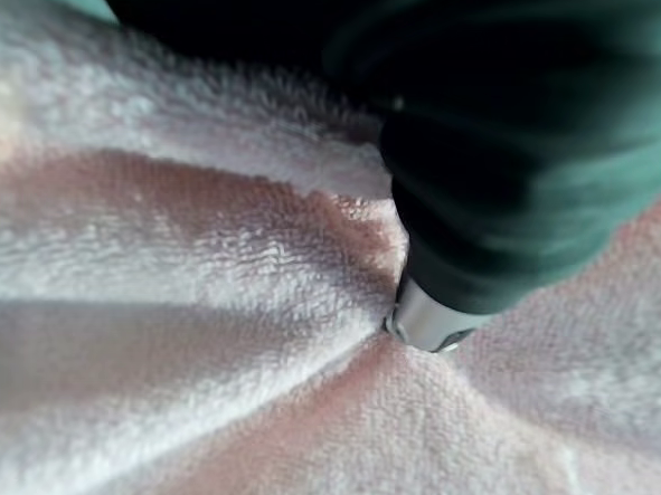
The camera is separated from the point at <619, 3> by 0.039 m.
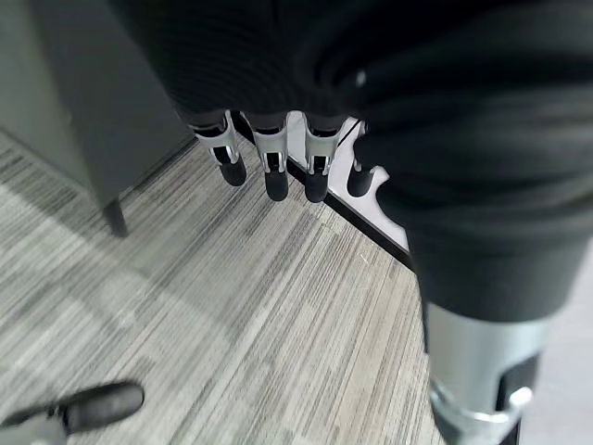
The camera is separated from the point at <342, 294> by 0.738 m.
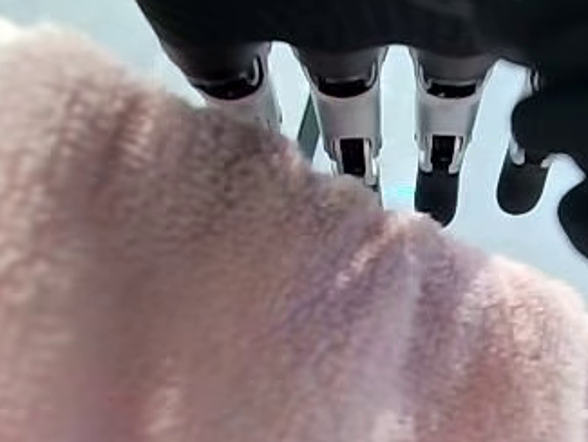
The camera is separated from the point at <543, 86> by 0.065 m.
